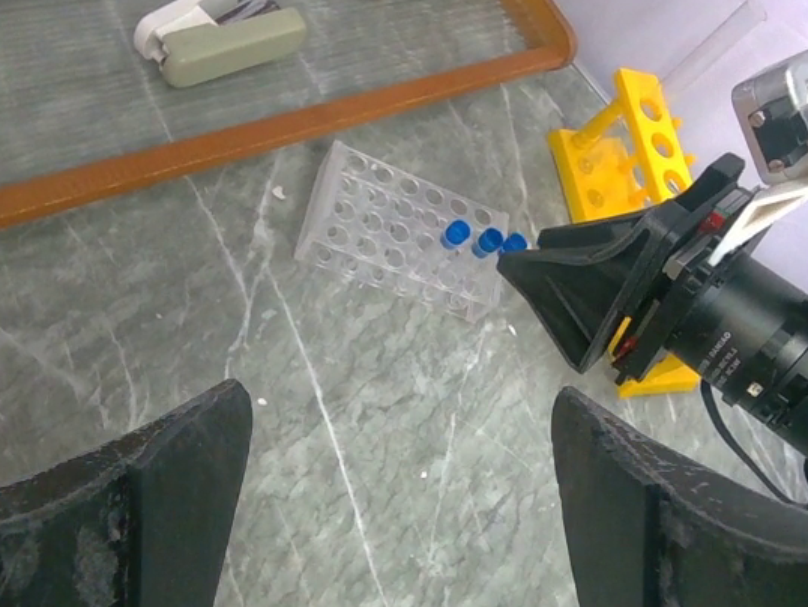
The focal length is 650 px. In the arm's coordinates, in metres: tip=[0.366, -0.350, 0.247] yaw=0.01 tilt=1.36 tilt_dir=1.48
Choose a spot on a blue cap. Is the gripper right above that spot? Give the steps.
Blue cap: at (487, 244)
Where the gripper would land: (226, 526)
Gap right in the image ~ 0.111 m
Gap up in the image ~ 0.153 m
Image right, in the arm's axes = (cos(yaw), sin(yaw)) = (cos(0.01), sin(0.01)) = (1.000, 0.010)
Image up, in the arm's axes = (-sin(yaw), cos(yaw)) = (-0.010, 1.000)
Move = gap right * image right + gap up * image up = 0.111 * (1.000, 0.010) + 0.153 * (-0.010, 1.000) = (0.109, 0.154) m
Goal = tip + move = (0.366, -0.350) + (0.109, 0.154) = (0.475, -0.196) m
Length of the move = sqrt(0.109**2 + 0.154**2) = 0.189 m
Lined up (within 0.02 m)? 0.189 >= 0.02, so no
